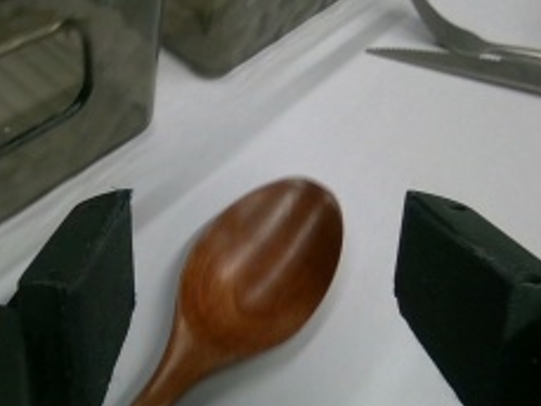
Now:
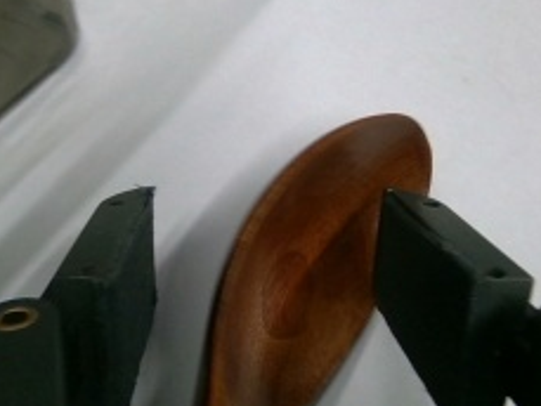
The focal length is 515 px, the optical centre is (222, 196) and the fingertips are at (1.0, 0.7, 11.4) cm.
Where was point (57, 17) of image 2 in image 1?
[140, 106]
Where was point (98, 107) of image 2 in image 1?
[158, 166]
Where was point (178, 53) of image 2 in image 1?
[217, 138]
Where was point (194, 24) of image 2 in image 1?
[230, 121]
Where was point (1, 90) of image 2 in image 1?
[98, 146]
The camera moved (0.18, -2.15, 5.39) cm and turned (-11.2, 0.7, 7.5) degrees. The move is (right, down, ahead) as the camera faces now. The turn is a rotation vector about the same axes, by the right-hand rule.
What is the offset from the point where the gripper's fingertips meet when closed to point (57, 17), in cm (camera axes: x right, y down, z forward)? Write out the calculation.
Same point in image 1: (140, 106)
Lens distortion: small
Corrected for the turn = (140, 106) rotated by (11.2, -0.7, -7.5) degrees = (110, 10)
Parallax in x = 110 − 57 = 53 px
Pixels from centre = 110 − 222 = -112 px
Depth = (focal length × move right − pixels from centre × move ahead) ÷ parallax = (515 × 0.18 − (-112) × 5.39) ÷ 53 = (92.7 − (-603.68)) ÷ 53 = 696.38 ÷ 53 = 13.1 cm
Right of the camera = (x − centre x) × depth ÷ focal length = (57 − 222) × 13.1 ÷ 515 = -4.2 cm
Down from the camera = (y − centre y) × depth ÷ focal length = (17 − 196) × 13.1 ÷ 515 = -4.6 cm
From the fingertips = (right, down, depth) − fingertips = (-4.2, -4.6, 13.1) − (1.0, 0.7, 11.4) = (-5.2, -5.3, 1.7) cm
Is that point where the fingertips would close? no
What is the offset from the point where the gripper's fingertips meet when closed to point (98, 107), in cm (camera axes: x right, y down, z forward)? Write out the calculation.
Same point in image 1: (158, 166)
Lens distortion: small
Corrected for the turn = (158, 166) rotated by (11.2, -0.7, -7.5) degrees = (139, 72)
Parallax in x = 139 − 98 = 41 px
Pixels from centre = 139 − 222 = -83 px
Depth = (focal length × move right − pixels from centre × move ahead) ÷ parallax = (515 × 0.18 − (-83) × 5.39) ÷ 41 = (92.7 − (-447.37)) ÷ 41 = 540.07 ÷ 41 = 13.2 cm
Right of the camera = (x − centre x) × depth ÷ focal length = (98 − 222) × 13.2 ÷ 515 = -3.2 cm
Down from the camera = (y − centre y) × depth ÷ focal length = (107 − 196) × 13.2 ÷ 515 = -2.3 cm
From the fingertips = (right, down, depth) − fingertips = (-3.2, -2.3, 13.2) − (1.0, 0.7, 11.4) = (-4.2, -3.0, 1.8) cm
Is that point where the fingertips would close? no
